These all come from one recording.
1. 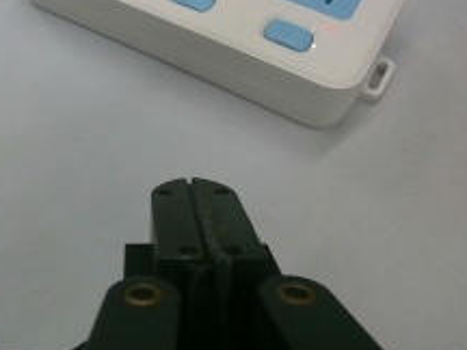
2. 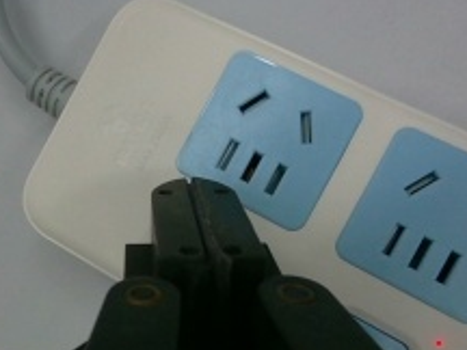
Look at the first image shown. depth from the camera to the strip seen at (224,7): 192 mm
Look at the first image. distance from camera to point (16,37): 214 mm
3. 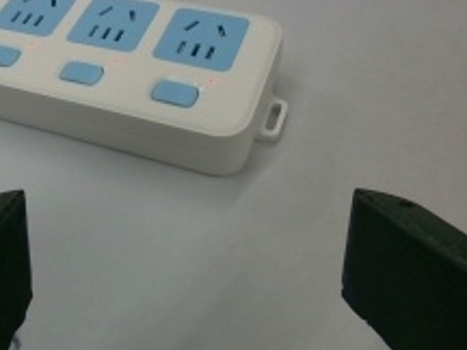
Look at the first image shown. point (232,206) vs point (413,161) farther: point (413,161)
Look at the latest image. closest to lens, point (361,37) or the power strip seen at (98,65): the power strip seen at (98,65)
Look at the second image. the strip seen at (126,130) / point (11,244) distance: 62 mm
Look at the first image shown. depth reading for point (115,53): 215 mm
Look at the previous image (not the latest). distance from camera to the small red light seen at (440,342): 111 mm
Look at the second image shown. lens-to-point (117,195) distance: 115 mm
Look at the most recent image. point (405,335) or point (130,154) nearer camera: point (405,335)
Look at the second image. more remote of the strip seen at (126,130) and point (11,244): point (11,244)
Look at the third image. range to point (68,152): 205 mm
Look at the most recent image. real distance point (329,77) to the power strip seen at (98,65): 110 mm
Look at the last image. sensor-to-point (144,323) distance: 164 mm
